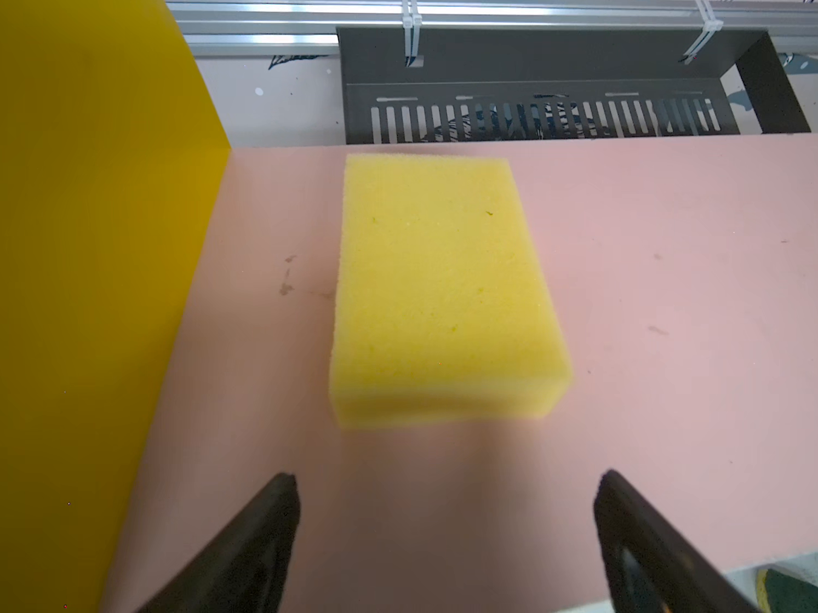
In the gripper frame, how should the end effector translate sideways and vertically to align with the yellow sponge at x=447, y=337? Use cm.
Right: 0.1 cm and up: 2.3 cm
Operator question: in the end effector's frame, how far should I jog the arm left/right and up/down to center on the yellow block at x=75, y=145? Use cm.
Left: 9.5 cm and up: 7.3 cm
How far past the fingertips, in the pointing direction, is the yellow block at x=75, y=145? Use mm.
Approximately 37 mm
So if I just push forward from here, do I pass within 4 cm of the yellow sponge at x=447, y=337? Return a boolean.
True
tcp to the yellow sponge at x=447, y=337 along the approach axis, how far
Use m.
Approximately 0.029 m
